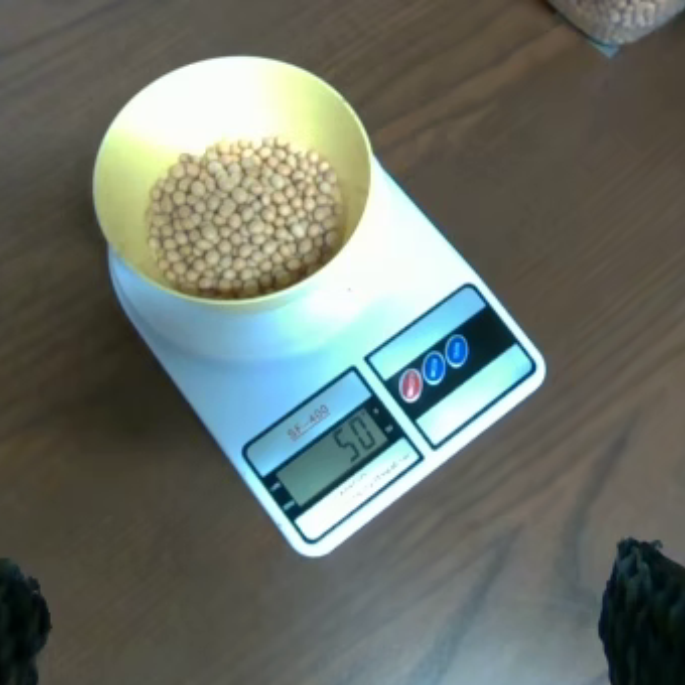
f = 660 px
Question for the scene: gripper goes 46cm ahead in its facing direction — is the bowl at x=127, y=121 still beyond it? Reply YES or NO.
NO

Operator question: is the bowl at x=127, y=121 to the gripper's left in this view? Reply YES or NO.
YES

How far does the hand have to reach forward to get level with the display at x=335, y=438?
about 19.1cm

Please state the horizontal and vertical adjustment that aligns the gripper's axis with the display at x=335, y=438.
right 0.7cm; down 9.5cm

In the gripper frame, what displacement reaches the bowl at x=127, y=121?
left 8.6cm; up 4.1cm; forward 23.5cm

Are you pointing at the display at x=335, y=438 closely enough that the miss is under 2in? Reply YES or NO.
NO

